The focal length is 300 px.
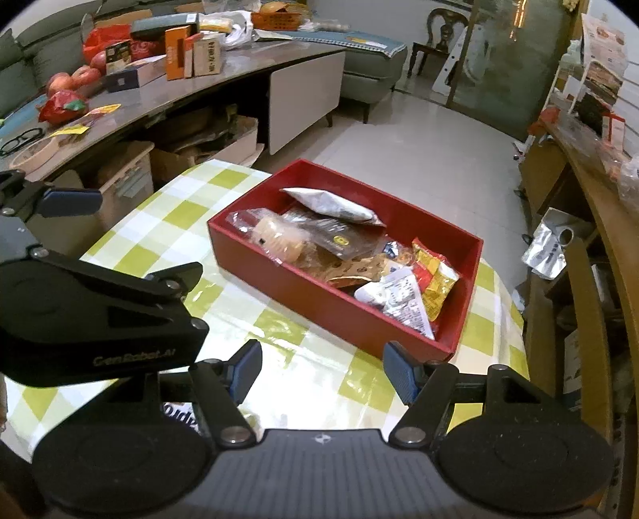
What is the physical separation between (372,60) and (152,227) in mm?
1208

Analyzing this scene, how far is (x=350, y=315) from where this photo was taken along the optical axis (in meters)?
0.280

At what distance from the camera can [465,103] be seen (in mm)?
1863

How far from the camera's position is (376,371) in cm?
29.6

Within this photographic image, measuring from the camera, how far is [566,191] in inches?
27.81

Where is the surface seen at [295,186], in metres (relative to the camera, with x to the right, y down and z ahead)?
(-0.039, -0.137, 0.430)

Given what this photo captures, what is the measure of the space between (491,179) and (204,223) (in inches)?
51.93

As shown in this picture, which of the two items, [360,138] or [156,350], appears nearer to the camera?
[156,350]

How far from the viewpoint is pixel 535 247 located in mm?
664

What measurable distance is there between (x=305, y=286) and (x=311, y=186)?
20.7 cm

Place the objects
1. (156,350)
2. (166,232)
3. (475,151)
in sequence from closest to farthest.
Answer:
(156,350) → (166,232) → (475,151)

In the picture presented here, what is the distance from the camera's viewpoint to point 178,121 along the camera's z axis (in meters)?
0.601

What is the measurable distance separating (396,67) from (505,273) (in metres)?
1.226

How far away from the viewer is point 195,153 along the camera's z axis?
2.212ft

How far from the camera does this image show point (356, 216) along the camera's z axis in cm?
36.5

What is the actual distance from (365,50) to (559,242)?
1085 mm

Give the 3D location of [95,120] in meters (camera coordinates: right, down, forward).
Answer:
(-0.398, -0.277, 0.354)

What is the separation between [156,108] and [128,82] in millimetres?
253

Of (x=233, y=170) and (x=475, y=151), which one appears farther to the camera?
(x=475, y=151)

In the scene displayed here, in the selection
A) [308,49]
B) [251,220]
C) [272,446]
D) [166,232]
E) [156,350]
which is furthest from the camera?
[308,49]

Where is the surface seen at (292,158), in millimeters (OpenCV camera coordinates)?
(-109, -450, 1057)

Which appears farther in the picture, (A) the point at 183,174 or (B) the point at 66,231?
(A) the point at 183,174

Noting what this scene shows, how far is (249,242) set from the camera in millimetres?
301
